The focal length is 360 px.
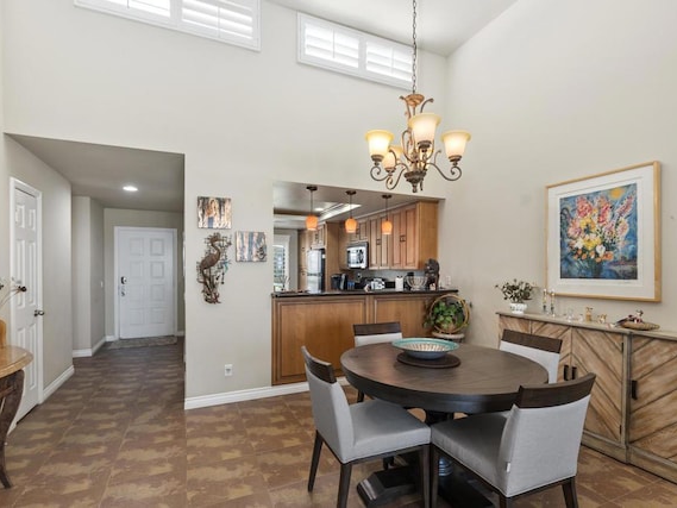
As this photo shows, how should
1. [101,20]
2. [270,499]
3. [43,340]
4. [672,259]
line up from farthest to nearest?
1. [43,340]
2. [101,20]
3. [672,259]
4. [270,499]

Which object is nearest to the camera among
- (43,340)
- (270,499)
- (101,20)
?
(270,499)

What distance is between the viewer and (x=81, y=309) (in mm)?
5311

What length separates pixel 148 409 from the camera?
3442mm

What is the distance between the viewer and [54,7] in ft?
9.78

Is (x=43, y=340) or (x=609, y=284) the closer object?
(x=609, y=284)

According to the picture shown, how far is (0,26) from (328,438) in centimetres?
393

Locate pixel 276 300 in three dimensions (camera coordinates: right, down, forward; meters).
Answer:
(-0.67, 0.50, 3.83)

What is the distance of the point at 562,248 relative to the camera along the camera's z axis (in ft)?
10.8

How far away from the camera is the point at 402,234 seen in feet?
17.3

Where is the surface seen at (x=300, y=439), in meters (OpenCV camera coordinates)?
(-0.31, 1.49, 2.87)

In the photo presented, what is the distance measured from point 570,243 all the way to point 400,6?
304 centimetres

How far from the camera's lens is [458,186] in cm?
462

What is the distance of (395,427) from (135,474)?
179 centimetres

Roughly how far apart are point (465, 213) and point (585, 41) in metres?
2.01

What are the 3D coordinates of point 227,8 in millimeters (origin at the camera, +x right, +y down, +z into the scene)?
(-1118, -2475, 3601)

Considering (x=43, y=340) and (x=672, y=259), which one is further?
(x=43, y=340)

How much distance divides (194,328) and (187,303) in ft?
0.84

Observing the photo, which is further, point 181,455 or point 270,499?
point 181,455

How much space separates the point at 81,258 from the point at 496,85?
612cm

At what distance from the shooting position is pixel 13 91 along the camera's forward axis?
288 centimetres

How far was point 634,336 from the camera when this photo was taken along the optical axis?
2.51 meters

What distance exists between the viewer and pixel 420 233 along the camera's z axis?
193 inches
